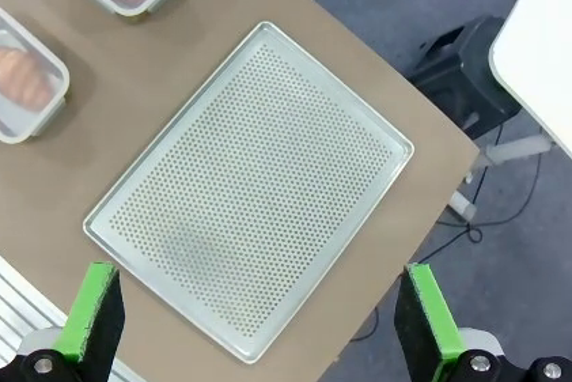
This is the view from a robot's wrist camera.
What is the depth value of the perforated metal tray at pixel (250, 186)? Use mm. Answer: 690 mm
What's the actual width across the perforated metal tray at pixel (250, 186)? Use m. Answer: 0.412 m
